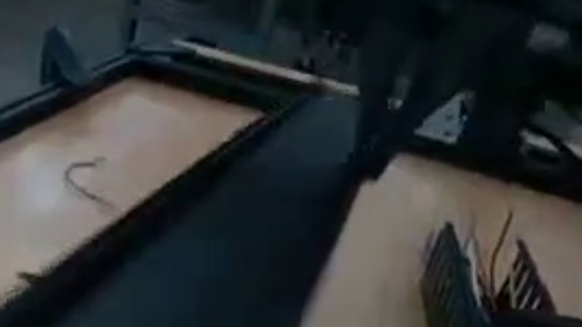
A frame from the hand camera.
Prompt: In this picture, how far from the camera is the point at (249, 75) in cm? No need to be exact. Spell it out.
Response: seventy-six centimetres

Prompt: Tell me which of the point at (90, 164) and the point at (232, 16) sits nearer to the lens.
Response: the point at (90, 164)

Prompt: Looking at this photo, is the point at (9, 229) farther from the camera than the point at (210, 9)?
Response: no

Prompt: Work out how far the point at (502, 114) is from the camera's viewpoint. In cm, please. No need to be exact. Spell it out.
Response: sixty-nine centimetres

